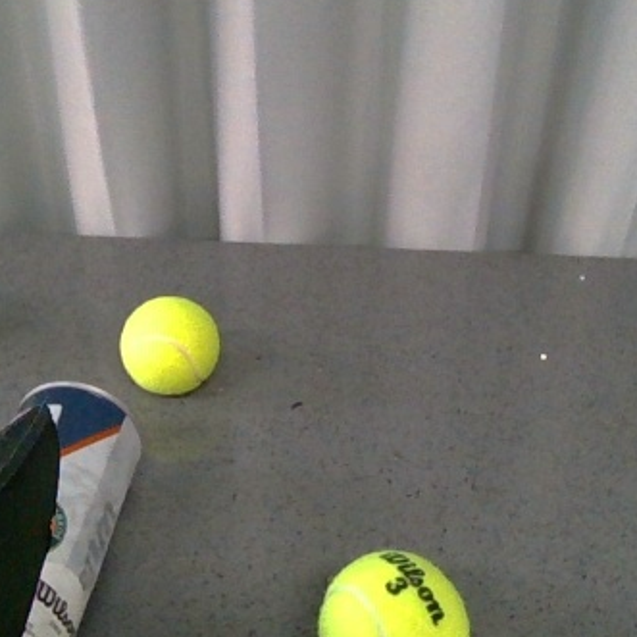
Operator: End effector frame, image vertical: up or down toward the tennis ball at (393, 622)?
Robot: down
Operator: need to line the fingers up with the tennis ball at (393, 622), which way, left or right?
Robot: right
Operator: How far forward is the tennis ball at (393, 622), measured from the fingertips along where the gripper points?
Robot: about 12.6 cm
